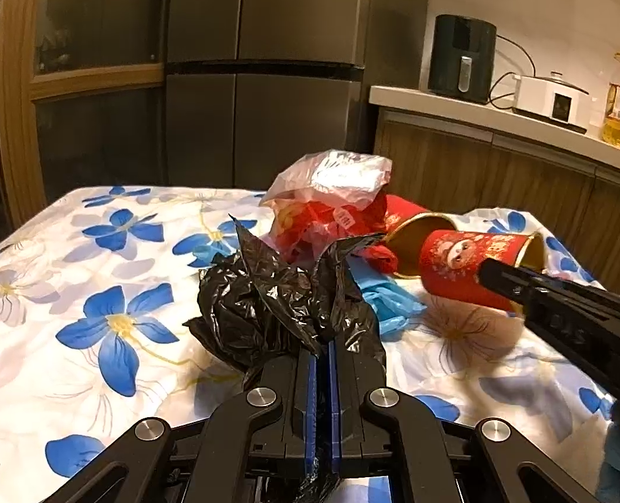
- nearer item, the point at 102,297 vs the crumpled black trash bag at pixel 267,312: crumpled black trash bag at pixel 267,312
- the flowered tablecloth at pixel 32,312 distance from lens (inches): 8
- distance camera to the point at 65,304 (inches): 9
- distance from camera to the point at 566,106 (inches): 32
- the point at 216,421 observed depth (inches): 3
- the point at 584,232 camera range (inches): 29
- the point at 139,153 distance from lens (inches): 47
